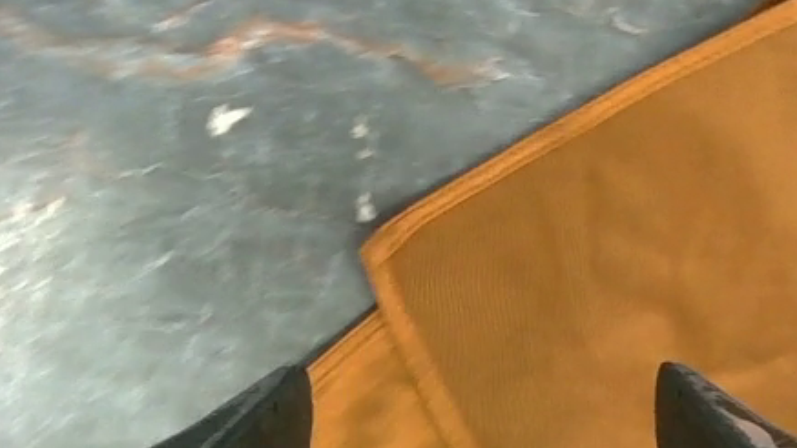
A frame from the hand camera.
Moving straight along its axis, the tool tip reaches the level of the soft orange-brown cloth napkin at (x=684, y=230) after 11.4 cm.
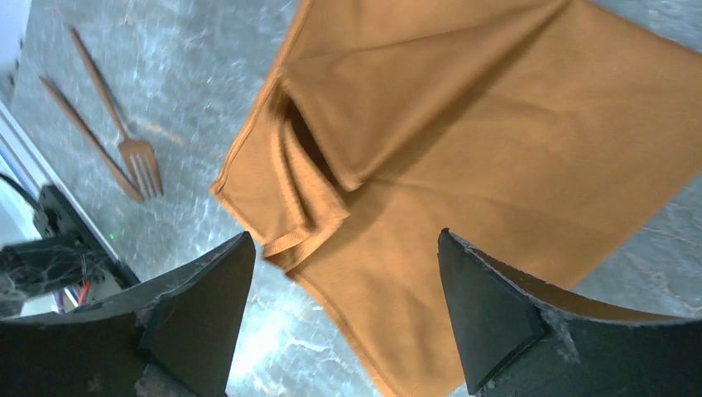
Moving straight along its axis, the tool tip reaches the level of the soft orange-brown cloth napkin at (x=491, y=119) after 8.3 cm.
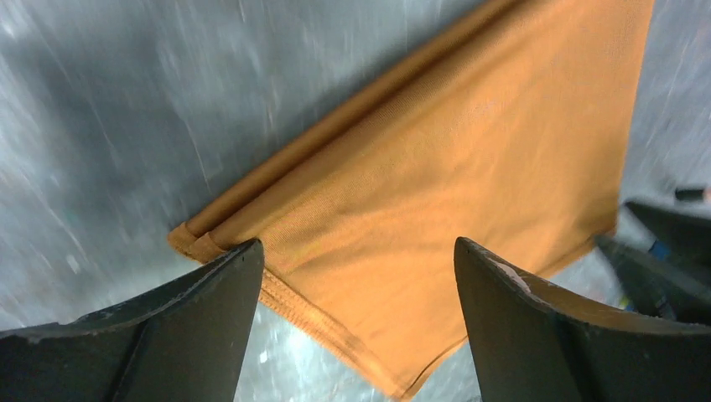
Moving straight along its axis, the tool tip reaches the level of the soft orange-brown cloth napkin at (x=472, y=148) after 5.9 cm.
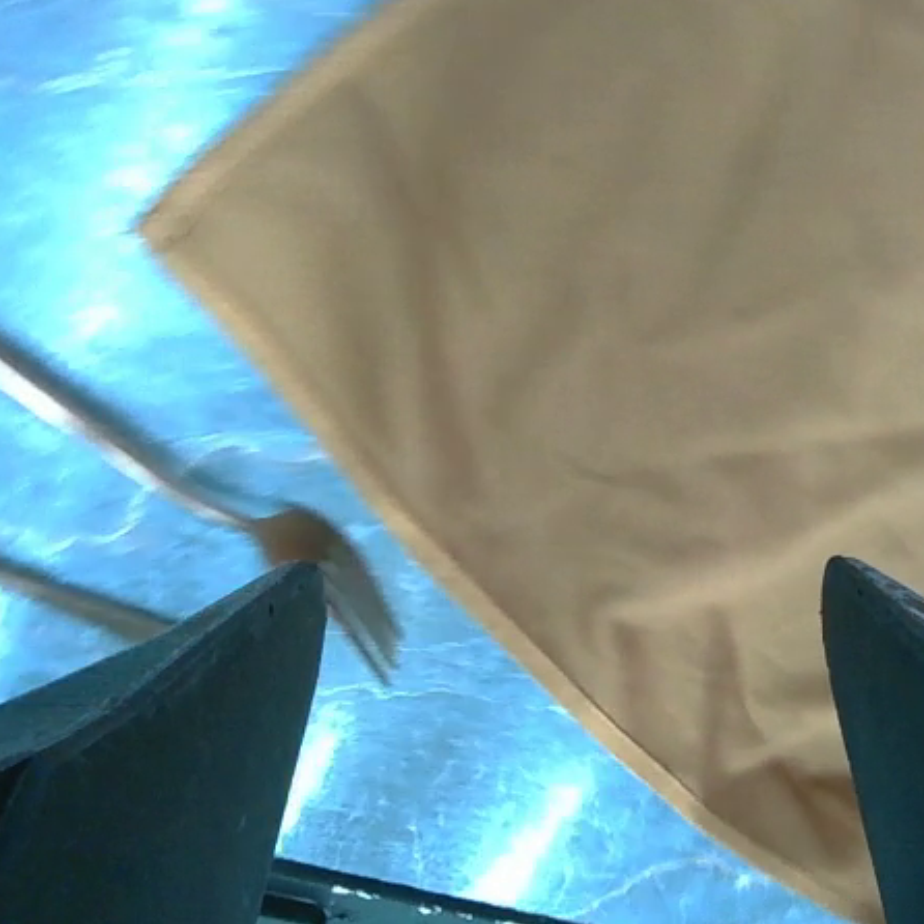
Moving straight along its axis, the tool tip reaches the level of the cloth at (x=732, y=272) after 12.2 cm.
